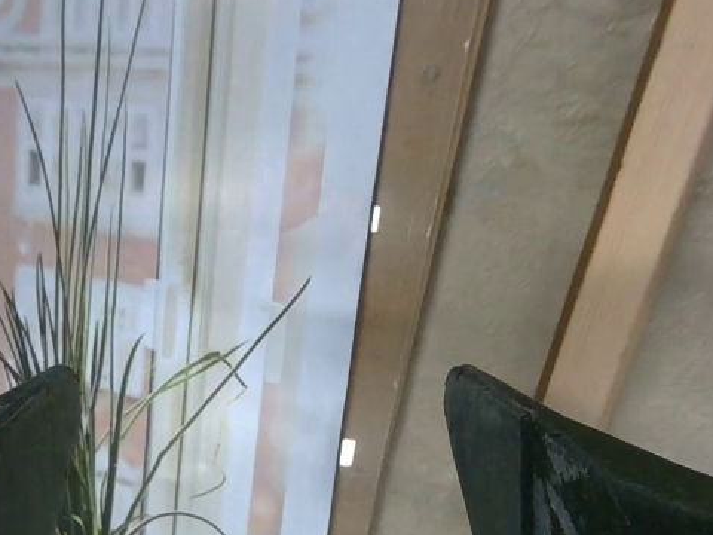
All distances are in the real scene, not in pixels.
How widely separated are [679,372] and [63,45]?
21.1 centimetres

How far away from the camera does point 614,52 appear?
17.9 centimetres

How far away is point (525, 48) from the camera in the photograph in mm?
183

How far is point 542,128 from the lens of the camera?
0.184m

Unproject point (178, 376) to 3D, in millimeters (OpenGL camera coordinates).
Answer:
(-60, -37, -212)

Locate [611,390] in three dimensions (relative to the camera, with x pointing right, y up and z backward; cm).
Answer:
(7.0, -3.4, -18.7)

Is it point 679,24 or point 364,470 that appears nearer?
point 679,24

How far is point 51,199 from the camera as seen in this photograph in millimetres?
215

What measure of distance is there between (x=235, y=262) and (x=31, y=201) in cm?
8.0

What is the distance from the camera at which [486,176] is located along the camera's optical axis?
0.188 metres

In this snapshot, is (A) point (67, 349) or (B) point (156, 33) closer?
(B) point (156, 33)

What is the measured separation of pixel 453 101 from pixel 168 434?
0.141 metres

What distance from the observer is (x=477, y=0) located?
0.182 m

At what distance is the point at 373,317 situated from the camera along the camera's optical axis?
7.75 inches

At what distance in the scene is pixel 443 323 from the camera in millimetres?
196

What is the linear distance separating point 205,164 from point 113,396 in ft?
0.291

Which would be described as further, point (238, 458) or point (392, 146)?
point (238, 458)

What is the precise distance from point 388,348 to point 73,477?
5.15 inches

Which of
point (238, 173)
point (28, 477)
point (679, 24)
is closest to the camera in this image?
point (28, 477)

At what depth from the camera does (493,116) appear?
18.6 cm

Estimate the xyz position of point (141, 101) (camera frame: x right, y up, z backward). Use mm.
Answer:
(-69, 53, -204)

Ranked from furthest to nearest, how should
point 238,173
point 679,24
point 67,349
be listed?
point 67,349, point 238,173, point 679,24

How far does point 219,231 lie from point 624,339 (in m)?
0.121
